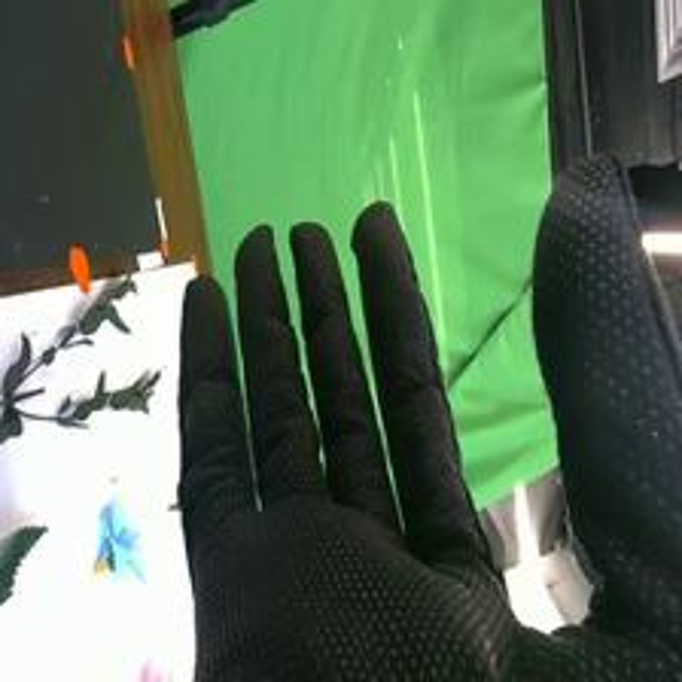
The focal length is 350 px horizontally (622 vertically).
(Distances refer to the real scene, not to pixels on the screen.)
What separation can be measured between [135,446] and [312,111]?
111.3cm

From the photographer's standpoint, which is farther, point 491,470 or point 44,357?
point 491,470

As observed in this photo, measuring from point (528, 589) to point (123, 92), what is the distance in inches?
135.26

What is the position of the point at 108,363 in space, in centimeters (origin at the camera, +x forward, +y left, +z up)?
(25.8, 17.9, -1.1)

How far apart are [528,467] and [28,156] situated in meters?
1.497

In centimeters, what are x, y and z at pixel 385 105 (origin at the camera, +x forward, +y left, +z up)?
(124.8, -14.9, 47.8)

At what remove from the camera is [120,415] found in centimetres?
26.4

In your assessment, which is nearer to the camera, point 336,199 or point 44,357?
point 44,357

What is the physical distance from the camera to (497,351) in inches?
52.10

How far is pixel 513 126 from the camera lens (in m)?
1.240

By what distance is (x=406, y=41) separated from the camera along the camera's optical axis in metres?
1.222

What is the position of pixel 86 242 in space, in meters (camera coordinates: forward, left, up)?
(0.251, 0.190, 0.040)

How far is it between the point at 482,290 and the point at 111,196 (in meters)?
1.244

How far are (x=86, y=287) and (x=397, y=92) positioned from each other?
116.8cm

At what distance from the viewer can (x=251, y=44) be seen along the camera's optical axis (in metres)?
1.224

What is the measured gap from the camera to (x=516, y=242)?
50.63 inches

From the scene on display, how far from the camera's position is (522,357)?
1319mm

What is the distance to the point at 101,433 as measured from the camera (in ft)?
0.799

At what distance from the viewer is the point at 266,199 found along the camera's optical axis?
4.255 feet

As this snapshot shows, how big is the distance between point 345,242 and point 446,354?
1.492ft

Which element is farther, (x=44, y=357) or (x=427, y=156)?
(x=427, y=156)

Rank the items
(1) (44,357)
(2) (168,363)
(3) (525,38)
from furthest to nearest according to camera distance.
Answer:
(3) (525,38), (2) (168,363), (1) (44,357)

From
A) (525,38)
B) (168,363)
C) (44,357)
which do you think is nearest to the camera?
(44,357)
